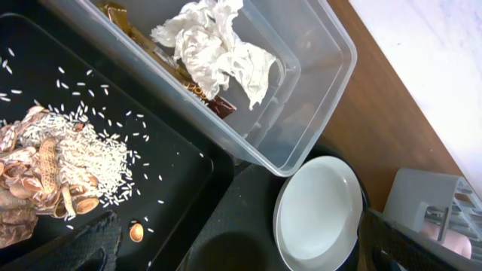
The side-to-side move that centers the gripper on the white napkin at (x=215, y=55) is 28 millimetres left.
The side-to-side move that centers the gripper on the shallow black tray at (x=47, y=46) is 182 millimetres left.
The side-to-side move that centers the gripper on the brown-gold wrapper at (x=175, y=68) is 74 millimetres left.
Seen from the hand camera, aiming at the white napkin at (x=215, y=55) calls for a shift up.
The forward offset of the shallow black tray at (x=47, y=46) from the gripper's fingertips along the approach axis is 170 millimetres.
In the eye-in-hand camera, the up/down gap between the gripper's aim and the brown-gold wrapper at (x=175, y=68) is 20 millimetres up.
